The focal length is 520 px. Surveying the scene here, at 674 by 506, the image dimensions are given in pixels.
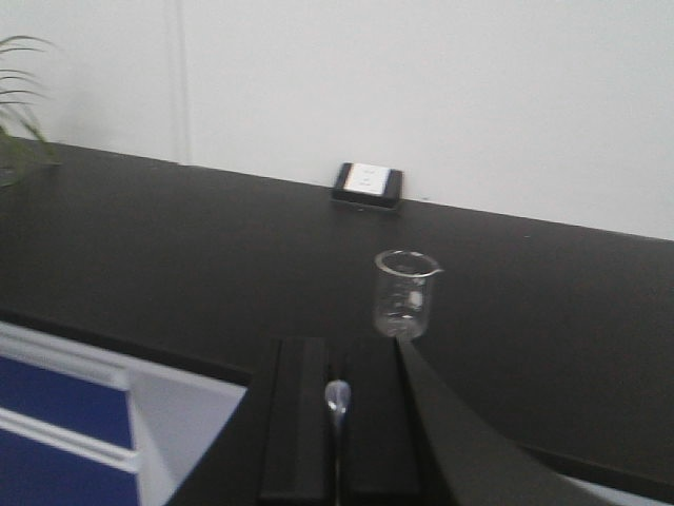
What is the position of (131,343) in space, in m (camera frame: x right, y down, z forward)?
(-0.240, 0.125, 0.613)

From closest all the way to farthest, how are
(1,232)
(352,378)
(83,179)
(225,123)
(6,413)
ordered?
1. (352,378)
2. (6,413)
3. (1,232)
4. (83,179)
5. (225,123)

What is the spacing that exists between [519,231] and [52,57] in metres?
1.237

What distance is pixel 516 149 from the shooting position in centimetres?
110.3

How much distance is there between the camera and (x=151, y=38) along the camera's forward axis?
1258 millimetres

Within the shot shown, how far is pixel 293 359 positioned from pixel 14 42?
162.0cm

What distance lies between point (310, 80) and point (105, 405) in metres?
0.788

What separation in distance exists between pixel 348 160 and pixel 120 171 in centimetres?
54.7

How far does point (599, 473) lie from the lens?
0.484 meters

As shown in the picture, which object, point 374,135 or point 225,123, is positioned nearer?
point 374,135

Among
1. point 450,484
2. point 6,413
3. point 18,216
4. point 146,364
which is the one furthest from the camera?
point 18,216

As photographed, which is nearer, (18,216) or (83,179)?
(18,216)

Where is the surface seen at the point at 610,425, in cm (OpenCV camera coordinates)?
(27.9, 19.3, 53.4)

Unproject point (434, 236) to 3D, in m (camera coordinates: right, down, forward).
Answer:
(0.188, 0.000, 0.991)

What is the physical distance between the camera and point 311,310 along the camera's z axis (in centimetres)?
70.2

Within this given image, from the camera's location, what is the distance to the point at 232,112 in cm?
126.4

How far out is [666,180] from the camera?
1.043 metres

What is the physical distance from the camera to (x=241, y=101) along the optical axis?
124.7 cm

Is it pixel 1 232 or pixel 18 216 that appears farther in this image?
pixel 18 216

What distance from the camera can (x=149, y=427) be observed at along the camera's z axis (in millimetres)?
747

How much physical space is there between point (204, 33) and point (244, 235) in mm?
566

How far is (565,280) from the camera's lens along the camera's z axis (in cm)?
84.9

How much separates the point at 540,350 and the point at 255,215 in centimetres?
59.2
